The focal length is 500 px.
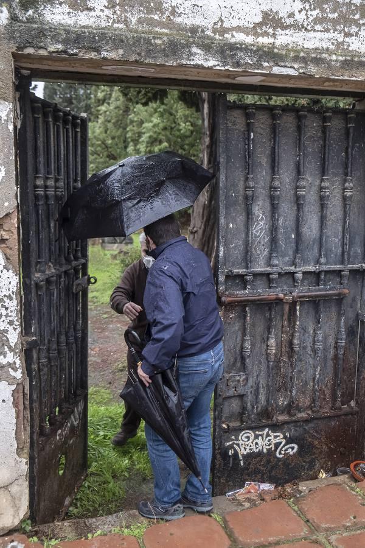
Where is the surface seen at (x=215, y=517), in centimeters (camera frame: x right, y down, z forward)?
(19, 142, 293)

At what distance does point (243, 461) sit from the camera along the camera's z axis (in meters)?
3.59

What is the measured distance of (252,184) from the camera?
10.8 feet

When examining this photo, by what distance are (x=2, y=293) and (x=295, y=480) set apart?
8.38 ft

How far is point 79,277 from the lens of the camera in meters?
3.74

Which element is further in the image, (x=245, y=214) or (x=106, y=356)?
(x=106, y=356)

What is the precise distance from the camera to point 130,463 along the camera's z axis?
4.18 meters

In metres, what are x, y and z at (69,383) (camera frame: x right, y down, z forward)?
(-0.80, 0.77, 3.51)

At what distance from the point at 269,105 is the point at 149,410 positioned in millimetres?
2072

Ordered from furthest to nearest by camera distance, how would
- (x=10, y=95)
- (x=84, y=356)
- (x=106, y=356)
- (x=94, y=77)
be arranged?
(x=106, y=356), (x=84, y=356), (x=94, y=77), (x=10, y=95)

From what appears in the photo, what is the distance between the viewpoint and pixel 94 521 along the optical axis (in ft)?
9.52

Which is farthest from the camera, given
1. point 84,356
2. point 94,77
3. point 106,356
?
point 106,356

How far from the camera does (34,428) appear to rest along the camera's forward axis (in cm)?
289

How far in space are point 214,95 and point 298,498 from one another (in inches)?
103

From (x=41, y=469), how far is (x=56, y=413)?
1.24 feet

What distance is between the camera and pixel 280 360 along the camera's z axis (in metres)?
3.58

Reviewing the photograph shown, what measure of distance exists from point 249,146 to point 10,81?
152 centimetres

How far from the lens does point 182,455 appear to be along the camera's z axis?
2822mm

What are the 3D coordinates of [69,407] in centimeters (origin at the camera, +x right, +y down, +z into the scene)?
(-77, 92, 343)

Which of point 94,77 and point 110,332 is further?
point 110,332

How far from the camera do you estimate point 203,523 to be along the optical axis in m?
2.87

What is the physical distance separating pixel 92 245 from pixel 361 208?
44.4 ft

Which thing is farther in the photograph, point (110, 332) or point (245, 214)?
point (110, 332)
